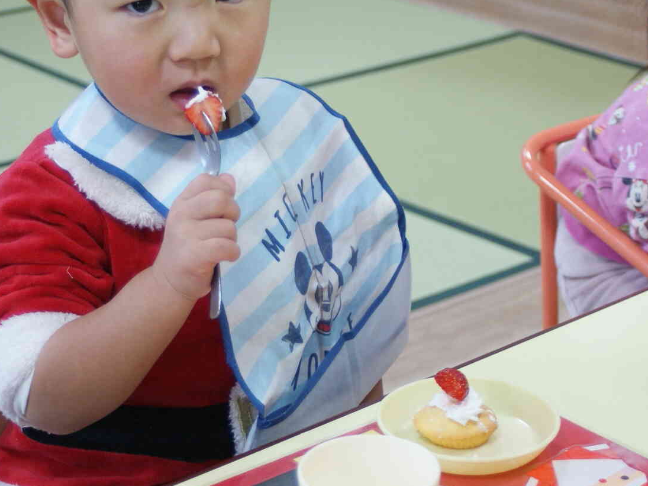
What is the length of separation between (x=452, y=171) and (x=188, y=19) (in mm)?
1712

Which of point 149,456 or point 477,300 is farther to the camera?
point 477,300

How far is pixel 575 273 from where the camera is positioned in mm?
1407

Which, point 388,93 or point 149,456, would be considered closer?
point 149,456

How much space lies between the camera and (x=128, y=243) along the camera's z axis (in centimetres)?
95

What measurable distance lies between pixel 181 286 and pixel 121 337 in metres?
0.06

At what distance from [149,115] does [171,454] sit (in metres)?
0.27

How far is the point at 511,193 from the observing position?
244cm

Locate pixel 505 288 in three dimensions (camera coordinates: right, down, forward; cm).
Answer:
(29, 7, 209)

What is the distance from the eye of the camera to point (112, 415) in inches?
39.5

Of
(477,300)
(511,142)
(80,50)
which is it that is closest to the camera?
(80,50)

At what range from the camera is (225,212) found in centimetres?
80

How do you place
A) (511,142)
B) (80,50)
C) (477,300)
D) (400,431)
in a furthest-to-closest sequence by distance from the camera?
1. (511,142)
2. (477,300)
3. (80,50)
4. (400,431)

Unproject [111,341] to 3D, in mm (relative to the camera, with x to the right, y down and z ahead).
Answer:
(-139, 64, 860)

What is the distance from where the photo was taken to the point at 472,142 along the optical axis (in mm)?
2679

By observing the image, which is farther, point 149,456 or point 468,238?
point 468,238

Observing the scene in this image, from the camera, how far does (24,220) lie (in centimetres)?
91

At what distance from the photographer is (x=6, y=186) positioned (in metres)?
0.93

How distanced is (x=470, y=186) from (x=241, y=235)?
1513 mm

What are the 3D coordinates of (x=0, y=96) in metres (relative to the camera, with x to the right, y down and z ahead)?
(-0.73, -0.33, 2.96)

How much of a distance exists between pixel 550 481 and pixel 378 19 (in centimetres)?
290

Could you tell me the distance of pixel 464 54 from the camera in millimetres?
3250

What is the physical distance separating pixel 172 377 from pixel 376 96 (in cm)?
199
